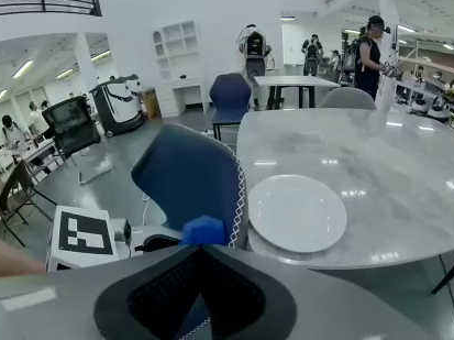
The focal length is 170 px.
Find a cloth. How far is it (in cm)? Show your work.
Position in the image: (206, 229)
Endpoints: (183, 229), (224, 229)
Apparent size = 224 − 183 = 41 px
True size ≈ 5.4 cm
Distance = focal length × true size ÷ apparent size = 170 × 5.4 ÷ 41 = 22.4 cm
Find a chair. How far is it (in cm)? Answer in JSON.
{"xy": [188, 178], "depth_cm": 32.8}
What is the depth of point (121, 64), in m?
3.22
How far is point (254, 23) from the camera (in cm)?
245.4
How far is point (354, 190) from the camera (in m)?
0.23
